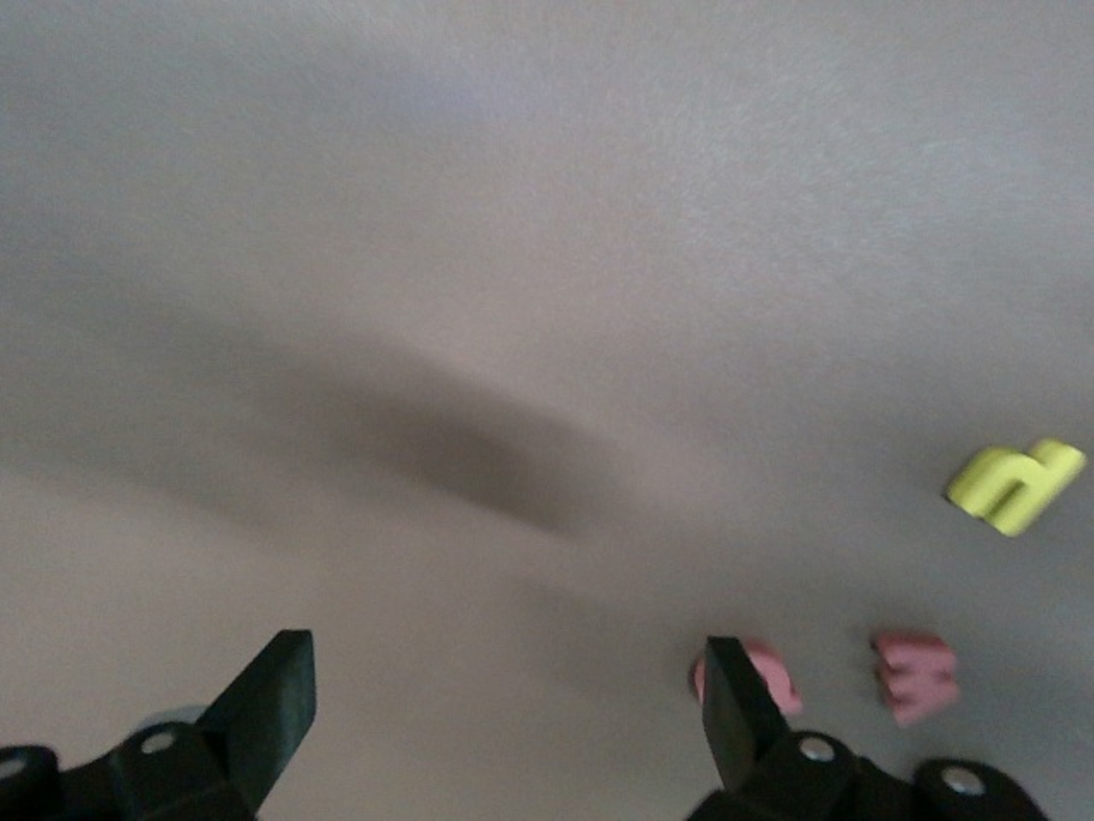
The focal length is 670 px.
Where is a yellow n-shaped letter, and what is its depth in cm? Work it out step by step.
Location: (1004, 488)
Endpoints: (977, 518), (1051, 440)
Size in the image = √((1051 - 977)² + (518 - 440)²) = 108 px
Real size ≈ 3.3 cm
Depth = focal length × real size / size in the image = 670 × 3.3 / 108 = 20.5 cm
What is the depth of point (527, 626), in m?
0.233
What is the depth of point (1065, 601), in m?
0.234
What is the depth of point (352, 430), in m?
0.206
